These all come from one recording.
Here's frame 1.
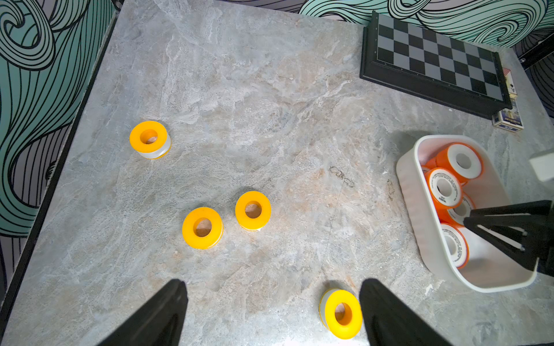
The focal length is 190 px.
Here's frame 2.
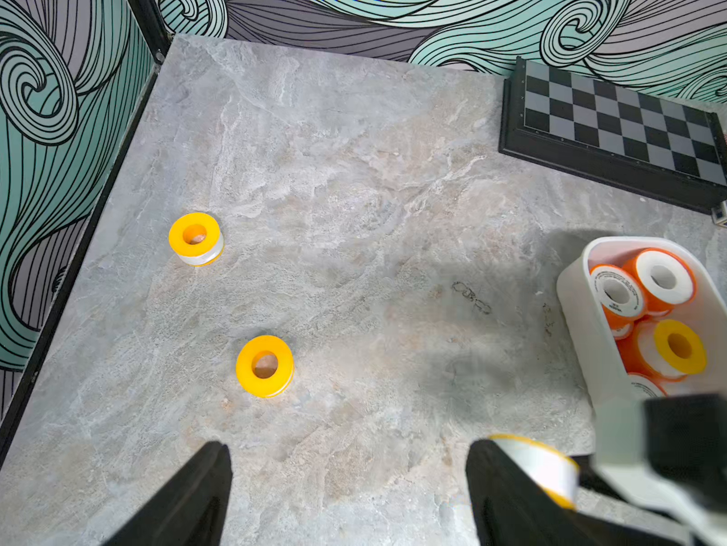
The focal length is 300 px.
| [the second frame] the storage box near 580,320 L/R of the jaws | right |
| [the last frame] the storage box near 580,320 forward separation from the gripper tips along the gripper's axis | 24.4 cm |
